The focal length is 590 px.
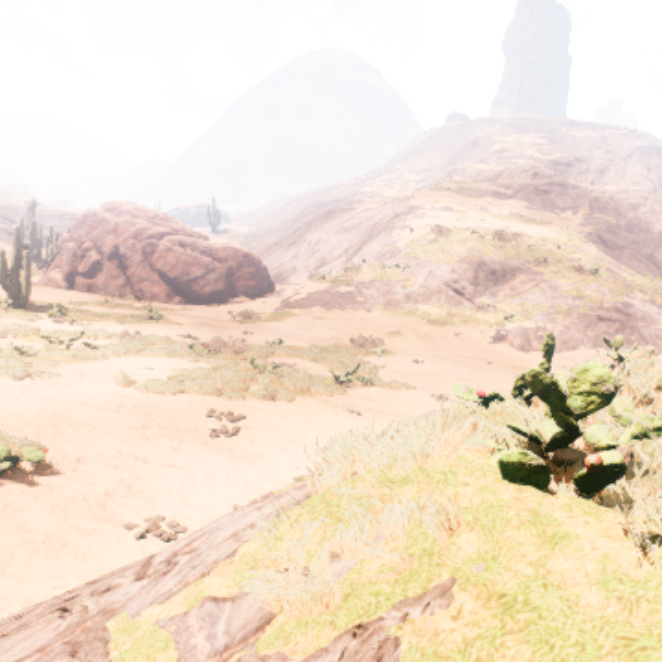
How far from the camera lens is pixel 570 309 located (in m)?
31.7

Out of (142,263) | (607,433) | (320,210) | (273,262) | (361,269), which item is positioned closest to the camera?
(607,433)

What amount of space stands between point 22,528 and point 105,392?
21.2 ft

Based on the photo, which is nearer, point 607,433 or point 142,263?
point 607,433

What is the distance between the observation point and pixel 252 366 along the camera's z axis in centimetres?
1769

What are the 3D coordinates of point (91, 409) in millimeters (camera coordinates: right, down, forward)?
(-4516, 1568, 11986)

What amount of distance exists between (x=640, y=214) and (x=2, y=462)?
60221 millimetres

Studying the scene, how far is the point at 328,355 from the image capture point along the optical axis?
2098 cm

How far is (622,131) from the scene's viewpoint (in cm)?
7204

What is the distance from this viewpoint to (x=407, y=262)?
3481cm

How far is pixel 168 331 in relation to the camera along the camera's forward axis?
2245 centimetres

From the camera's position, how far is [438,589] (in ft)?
4.70

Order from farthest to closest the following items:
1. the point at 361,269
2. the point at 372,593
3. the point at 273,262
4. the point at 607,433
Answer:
the point at 273,262 → the point at 361,269 → the point at 607,433 → the point at 372,593

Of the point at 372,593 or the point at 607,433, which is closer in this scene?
the point at 372,593

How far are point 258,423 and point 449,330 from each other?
56.4 feet

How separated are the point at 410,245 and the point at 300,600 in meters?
36.9

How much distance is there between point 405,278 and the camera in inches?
1303

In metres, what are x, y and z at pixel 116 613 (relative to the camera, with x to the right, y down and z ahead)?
(-0.74, 1.00, 2.10)

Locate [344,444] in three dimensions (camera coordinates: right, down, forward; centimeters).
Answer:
(6, 46, 236)

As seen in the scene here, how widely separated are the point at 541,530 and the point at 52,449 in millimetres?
9586

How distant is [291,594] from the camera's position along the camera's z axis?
1483 mm

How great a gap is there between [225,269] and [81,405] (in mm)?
20697
